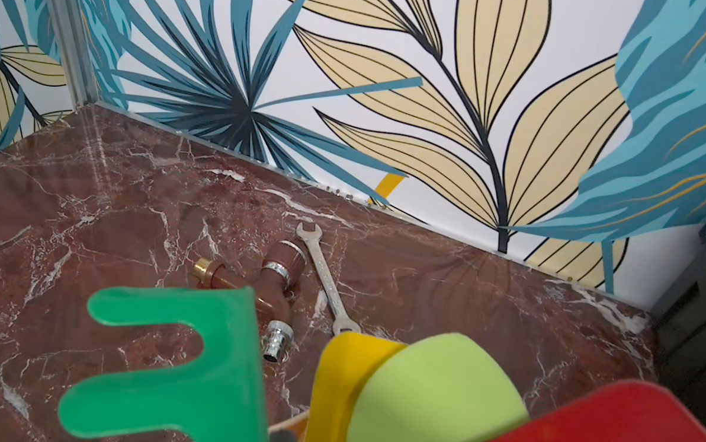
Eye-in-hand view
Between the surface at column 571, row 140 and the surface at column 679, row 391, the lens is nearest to the surface at column 679, row 391.
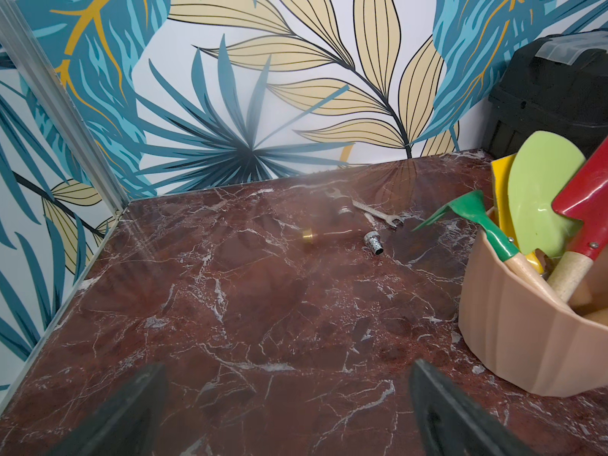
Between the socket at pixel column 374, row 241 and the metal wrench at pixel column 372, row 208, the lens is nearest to the socket.
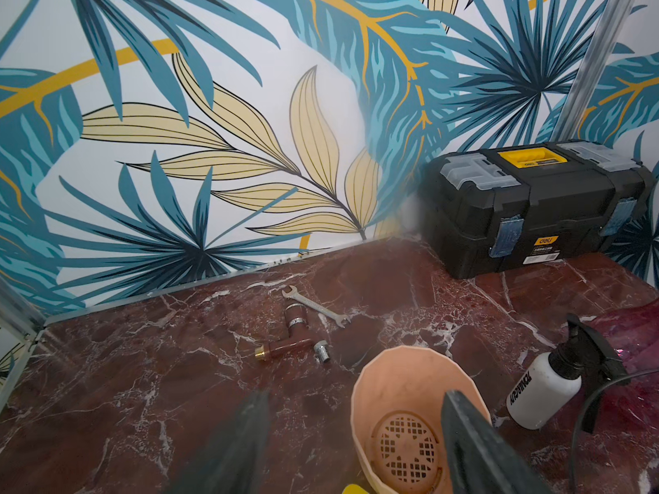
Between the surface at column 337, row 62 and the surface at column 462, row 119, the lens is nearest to the surface at column 337, row 62.
